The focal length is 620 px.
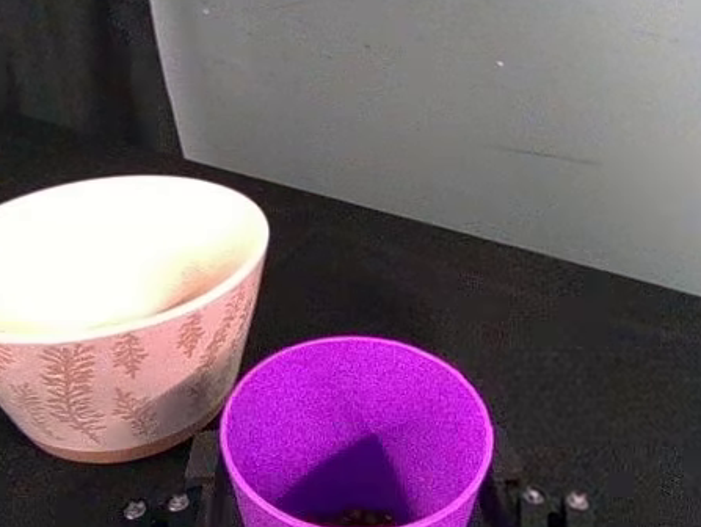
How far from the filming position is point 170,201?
0.295 metres

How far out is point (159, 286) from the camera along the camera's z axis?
30.6 cm

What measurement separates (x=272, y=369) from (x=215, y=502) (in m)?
0.032

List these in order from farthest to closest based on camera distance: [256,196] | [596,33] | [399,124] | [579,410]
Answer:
[399,124], [596,33], [256,196], [579,410]

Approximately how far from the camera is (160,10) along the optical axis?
2.789 feet

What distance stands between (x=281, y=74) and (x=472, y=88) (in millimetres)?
261

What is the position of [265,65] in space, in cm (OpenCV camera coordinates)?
(-11.3, -26.4, 80.1)

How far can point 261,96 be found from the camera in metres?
0.828

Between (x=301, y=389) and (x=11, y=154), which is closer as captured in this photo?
(x=301, y=389)

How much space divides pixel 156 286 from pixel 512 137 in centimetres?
48.5

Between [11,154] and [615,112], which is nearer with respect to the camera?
[11,154]

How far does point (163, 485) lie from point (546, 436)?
0.512ft

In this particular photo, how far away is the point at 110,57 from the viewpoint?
2.585ft

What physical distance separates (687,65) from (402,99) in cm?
29.1

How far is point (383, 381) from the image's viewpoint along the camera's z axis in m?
0.159

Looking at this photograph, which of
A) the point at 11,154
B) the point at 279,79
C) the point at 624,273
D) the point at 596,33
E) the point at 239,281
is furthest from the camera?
the point at 279,79

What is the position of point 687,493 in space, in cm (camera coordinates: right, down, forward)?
(12.6, 8.6, 24.5)

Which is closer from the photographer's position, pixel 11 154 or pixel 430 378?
pixel 430 378

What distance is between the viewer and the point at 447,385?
152mm

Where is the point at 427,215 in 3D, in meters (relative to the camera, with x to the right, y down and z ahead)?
(0.095, -0.061, 0.780)

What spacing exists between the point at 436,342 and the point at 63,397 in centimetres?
17.8

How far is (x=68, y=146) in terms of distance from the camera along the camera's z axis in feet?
1.840

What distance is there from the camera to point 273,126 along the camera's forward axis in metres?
0.841
